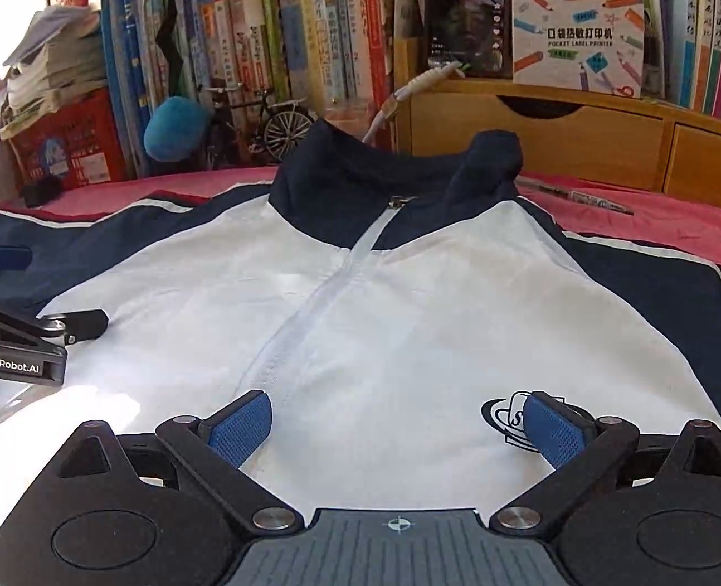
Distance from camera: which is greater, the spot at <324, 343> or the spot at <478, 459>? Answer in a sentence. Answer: I'd go with the spot at <324, 343>.
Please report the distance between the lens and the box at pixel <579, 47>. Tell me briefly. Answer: About 0.264 m from the camera.
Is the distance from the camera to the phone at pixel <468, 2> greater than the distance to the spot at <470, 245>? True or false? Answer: true
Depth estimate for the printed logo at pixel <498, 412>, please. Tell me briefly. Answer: 0.147 m from the camera.
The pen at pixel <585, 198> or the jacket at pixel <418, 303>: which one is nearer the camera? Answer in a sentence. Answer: I'd say the jacket.
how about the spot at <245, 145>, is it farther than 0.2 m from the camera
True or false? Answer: true
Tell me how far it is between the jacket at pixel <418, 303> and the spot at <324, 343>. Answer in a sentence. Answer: It comes to 0.051 m.
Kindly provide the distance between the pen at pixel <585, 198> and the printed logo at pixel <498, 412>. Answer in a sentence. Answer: They're about 0.236 m apart.
